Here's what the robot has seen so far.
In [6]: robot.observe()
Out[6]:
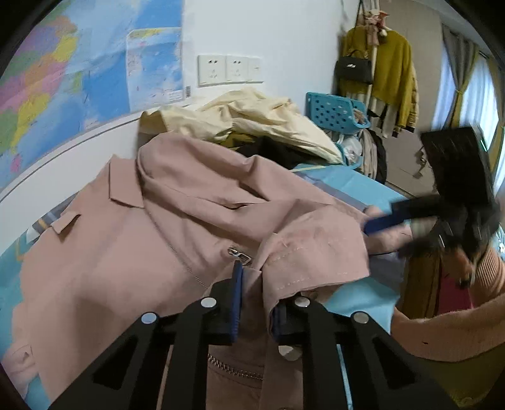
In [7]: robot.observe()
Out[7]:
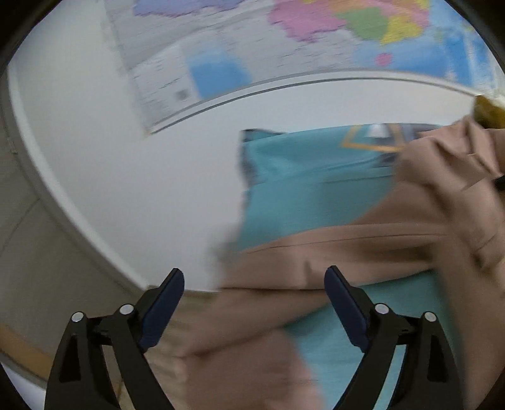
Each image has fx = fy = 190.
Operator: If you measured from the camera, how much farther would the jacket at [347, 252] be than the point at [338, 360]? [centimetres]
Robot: 4.5 cm.
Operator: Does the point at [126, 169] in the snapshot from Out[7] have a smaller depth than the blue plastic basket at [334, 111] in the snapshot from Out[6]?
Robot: Yes.
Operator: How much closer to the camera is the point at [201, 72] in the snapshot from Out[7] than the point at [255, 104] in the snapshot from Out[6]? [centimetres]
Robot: 9.6 cm.
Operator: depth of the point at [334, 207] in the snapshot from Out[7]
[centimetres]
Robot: 23.9 cm.
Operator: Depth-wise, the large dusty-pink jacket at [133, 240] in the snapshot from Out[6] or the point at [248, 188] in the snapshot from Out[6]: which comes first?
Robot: The large dusty-pink jacket at [133, 240] in the snapshot from Out[6].
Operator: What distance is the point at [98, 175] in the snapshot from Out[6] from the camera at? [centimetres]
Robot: 28.9 cm.
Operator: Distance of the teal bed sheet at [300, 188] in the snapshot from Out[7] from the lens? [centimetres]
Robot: 29.3 cm.
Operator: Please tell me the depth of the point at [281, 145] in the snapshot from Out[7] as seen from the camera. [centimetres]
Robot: 35.1 cm.
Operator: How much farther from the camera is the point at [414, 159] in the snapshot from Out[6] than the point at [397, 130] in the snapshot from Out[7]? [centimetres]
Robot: 77.3 cm.
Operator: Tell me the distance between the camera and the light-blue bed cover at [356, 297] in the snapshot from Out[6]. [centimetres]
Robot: 18.8 cm.
